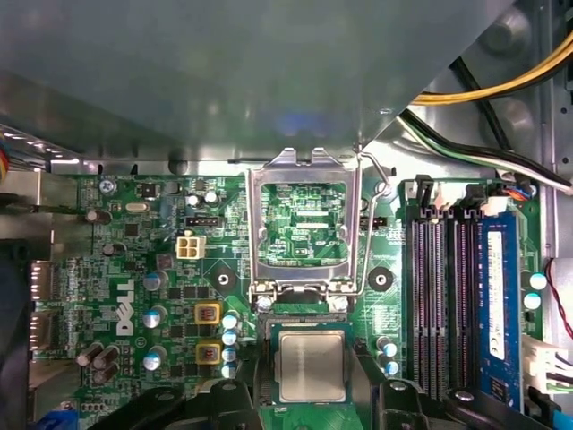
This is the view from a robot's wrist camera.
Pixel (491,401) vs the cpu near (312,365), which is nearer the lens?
pixel (491,401)
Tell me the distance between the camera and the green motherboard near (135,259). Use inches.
6.7
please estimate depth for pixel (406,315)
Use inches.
6.7
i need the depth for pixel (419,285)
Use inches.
6.6
